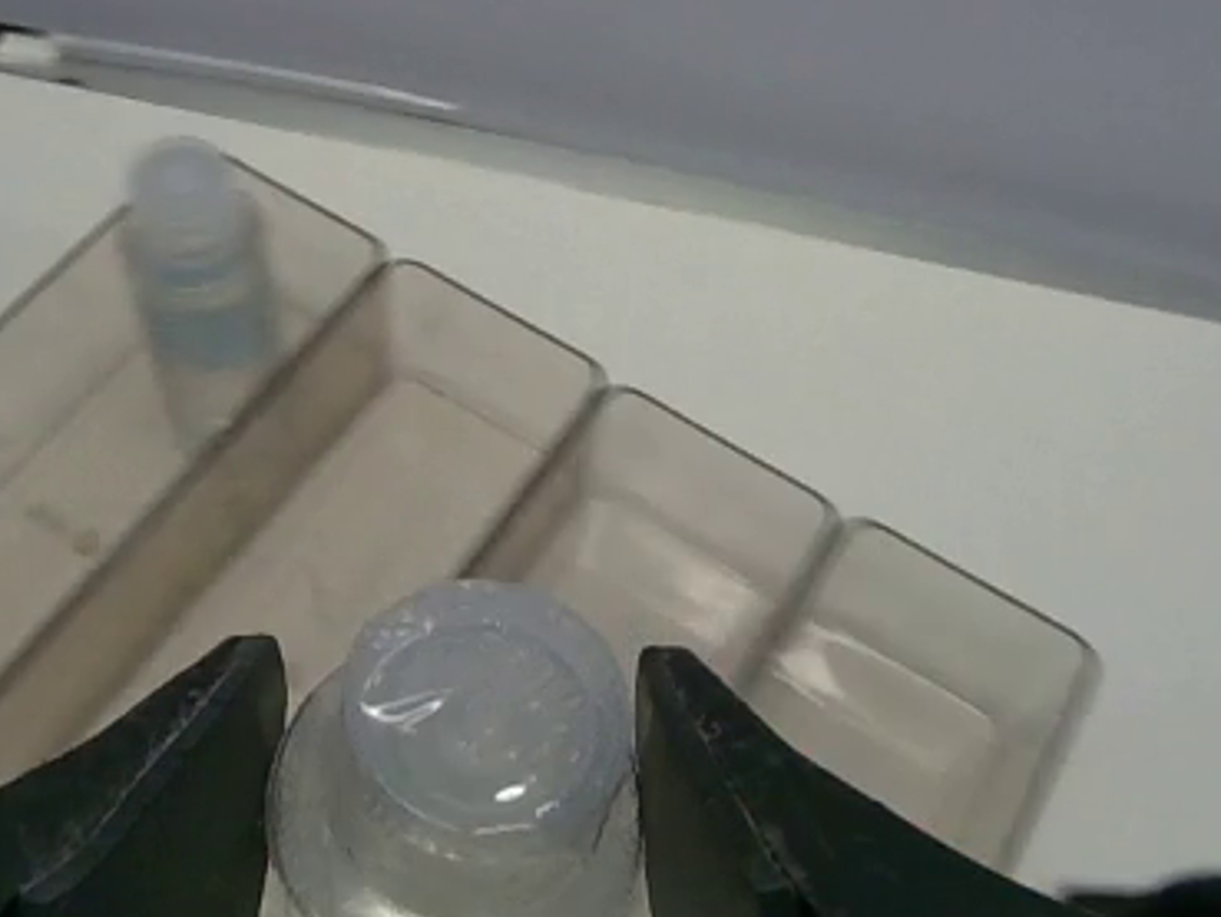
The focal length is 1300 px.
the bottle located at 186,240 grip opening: 3.6 centimetres
